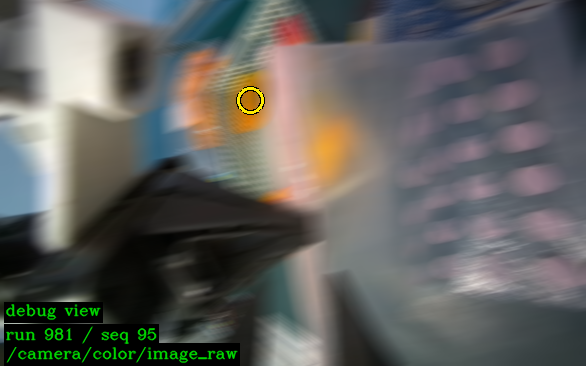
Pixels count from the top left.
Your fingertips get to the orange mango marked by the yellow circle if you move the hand 0.096 m to the left, 0.017 m up and 0.394 m forward.
